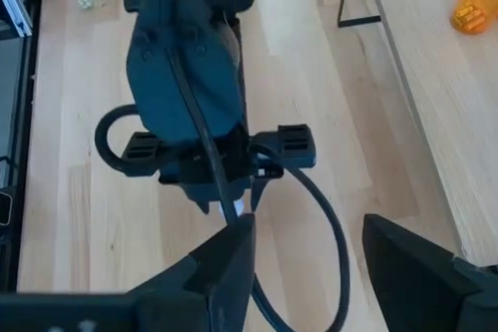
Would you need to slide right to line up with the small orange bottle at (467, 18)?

yes

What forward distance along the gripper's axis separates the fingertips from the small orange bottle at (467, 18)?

255 mm

